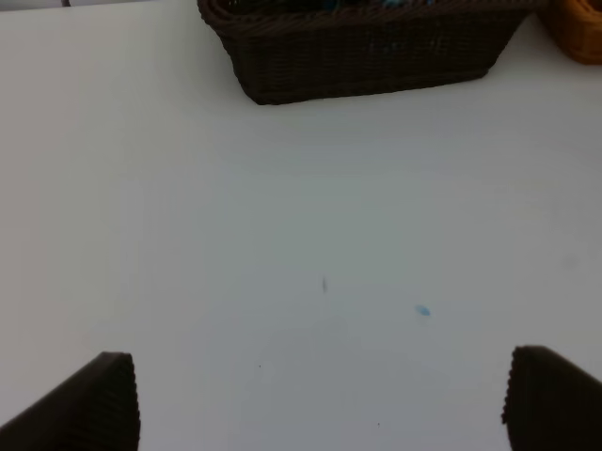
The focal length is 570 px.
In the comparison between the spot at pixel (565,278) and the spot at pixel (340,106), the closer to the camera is the spot at pixel (565,278).
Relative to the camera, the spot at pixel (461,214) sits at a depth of 46.6 cm.
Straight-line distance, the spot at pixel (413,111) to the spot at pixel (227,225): 22.1 cm.
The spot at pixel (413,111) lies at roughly 55.1 cm from the camera.
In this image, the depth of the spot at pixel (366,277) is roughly 42.5 cm.
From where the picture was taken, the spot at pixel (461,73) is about 55.6 cm away.
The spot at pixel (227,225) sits 45.7 cm from the camera.
